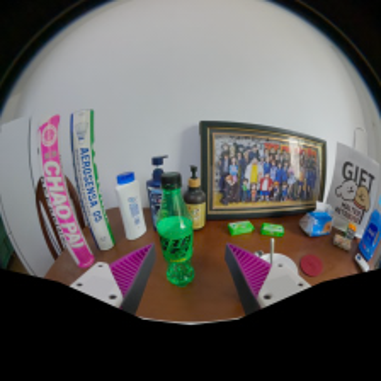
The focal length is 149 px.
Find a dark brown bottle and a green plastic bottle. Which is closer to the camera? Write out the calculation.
Dark brown bottle: at (194, 201), depth ~ 44.4 cm
Green plastic bottle: at (176, 235), depth ~ 22.2 cm
Comparison: 22.2 < 44.4
Closer to the camera: green plastic bottle
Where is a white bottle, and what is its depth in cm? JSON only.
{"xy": [131, 204], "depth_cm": 40.4}
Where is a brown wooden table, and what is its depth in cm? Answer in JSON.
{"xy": [204, 293], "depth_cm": 26.3}
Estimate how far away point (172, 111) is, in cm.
50.5
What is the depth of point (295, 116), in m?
0.478
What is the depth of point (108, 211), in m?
0.611
